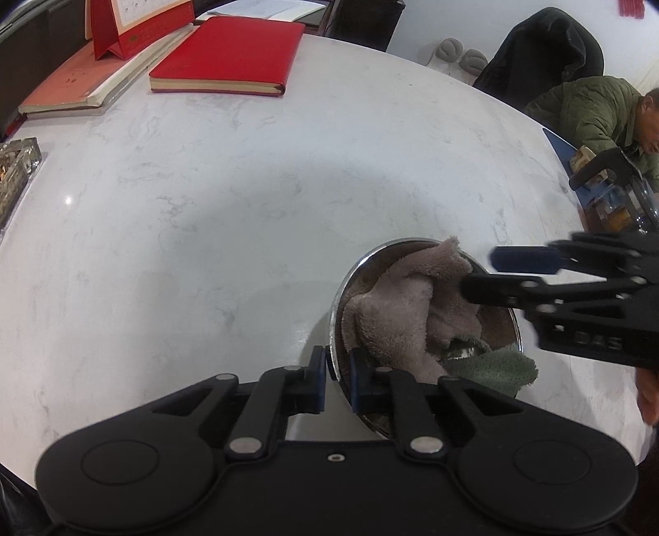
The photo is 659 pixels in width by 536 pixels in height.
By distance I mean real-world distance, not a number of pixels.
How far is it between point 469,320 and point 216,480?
171 mm

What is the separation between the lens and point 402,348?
15.5cm

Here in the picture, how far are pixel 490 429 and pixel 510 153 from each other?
0.476m

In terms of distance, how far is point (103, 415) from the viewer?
155 mm

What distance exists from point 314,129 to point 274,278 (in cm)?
18.4

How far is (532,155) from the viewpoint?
1.387 feet

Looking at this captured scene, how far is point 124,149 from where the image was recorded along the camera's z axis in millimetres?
241

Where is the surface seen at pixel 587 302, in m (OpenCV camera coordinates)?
(0.111, 0.008, 0.103)

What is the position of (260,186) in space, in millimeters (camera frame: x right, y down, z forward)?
(-68, -87, 257)

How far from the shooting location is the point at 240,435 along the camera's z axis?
0.208ft

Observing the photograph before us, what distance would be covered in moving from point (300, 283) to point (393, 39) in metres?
1.988

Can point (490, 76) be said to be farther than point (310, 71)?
Yes

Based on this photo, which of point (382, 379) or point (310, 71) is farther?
point (310, 71)

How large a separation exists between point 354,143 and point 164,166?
198 millimetres

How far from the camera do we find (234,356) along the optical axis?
0.197 metres

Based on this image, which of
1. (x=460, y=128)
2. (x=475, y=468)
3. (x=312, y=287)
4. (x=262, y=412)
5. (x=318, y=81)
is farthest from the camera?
(x=460, y=128)

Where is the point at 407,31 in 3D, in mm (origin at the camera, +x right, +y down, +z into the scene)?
(433, -1563, 1381)

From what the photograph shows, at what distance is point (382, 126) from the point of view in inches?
13.18

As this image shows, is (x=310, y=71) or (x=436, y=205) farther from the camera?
(x=310, y=71)

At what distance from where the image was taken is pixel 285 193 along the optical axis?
0.260 metres

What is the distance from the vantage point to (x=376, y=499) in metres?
0.046

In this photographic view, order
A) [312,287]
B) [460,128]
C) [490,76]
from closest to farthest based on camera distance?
[312,287], [460,128], [490,76]

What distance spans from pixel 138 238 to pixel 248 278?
102mm
